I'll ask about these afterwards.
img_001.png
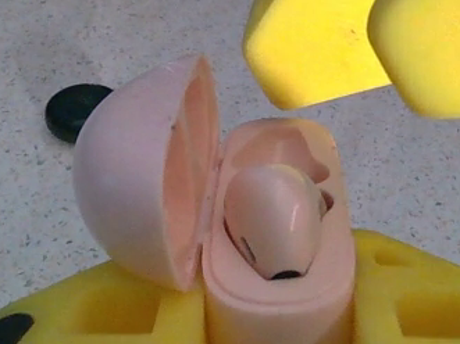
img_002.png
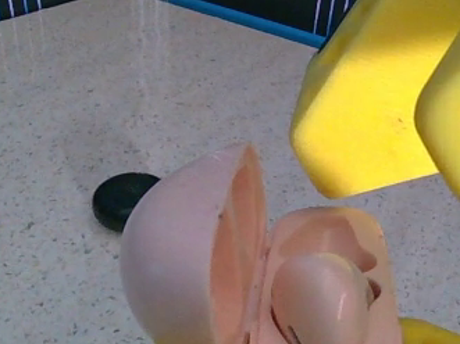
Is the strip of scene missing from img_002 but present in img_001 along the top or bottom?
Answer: Bottom
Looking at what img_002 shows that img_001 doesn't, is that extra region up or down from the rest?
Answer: Up
